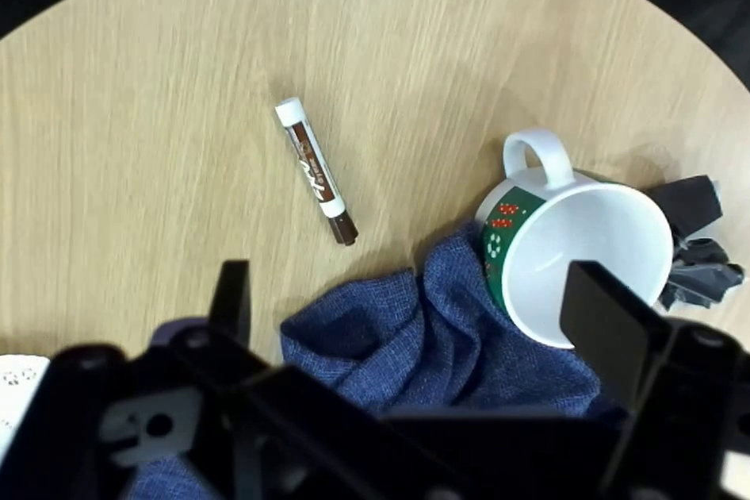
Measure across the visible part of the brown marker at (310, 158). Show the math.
Physical span ≈ 11.8 cm
Opposite edges: (285, 101), (349, 245)
Apparent span = sqrt((349 - 285)^2 + (245 - 101)^2) = 158 px
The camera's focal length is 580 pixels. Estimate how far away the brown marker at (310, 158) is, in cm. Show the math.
Distance = focal length * physical span / apparent span = 580 * 11.8 / 158 = 43.3 cm
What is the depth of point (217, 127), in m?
0.41
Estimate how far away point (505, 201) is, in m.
0.40
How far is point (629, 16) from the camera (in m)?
0.43
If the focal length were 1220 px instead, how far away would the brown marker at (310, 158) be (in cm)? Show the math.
Distance = focal length * physical span / apparent span = 1220 * 11.8 / 158 = 91.1 cm
